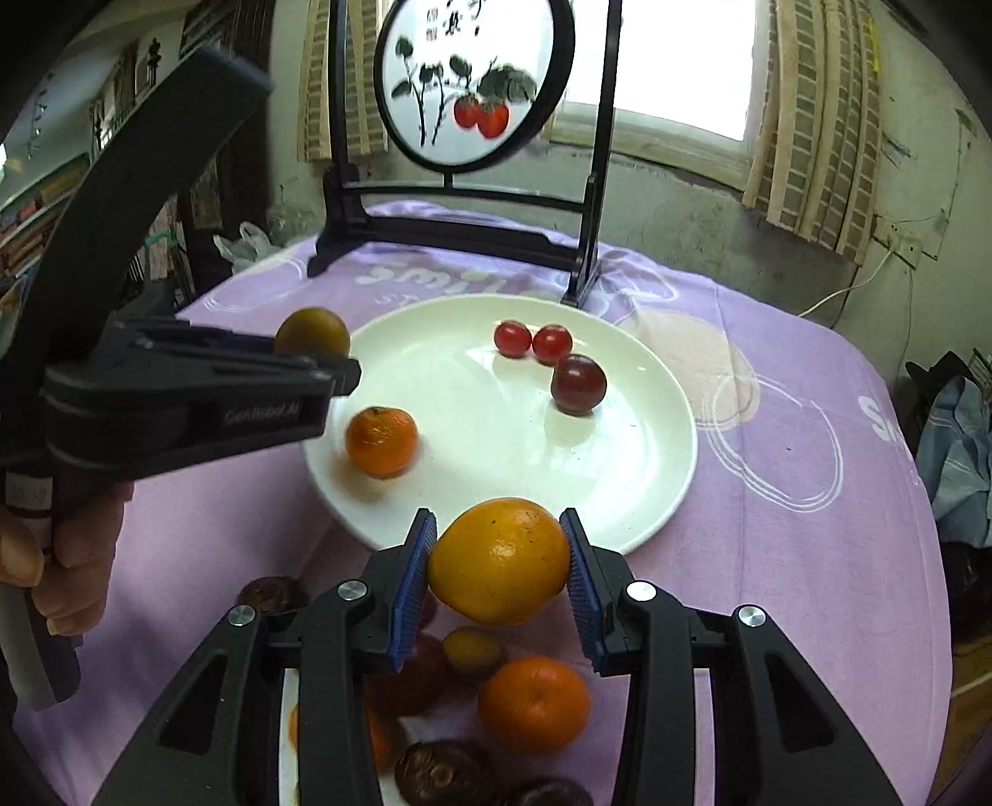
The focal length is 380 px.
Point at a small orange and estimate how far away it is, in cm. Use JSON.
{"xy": [380, 440], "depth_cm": 20.4}
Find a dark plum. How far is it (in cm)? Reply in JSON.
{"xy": [578, 385], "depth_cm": 25.0}
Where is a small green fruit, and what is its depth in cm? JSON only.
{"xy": [472, 648], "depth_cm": 14.4}
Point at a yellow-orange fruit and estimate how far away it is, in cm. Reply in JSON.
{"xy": [499, 561], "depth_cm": 8.9}
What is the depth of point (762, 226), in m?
0.700
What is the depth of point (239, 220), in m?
1.093
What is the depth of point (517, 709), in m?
0.115
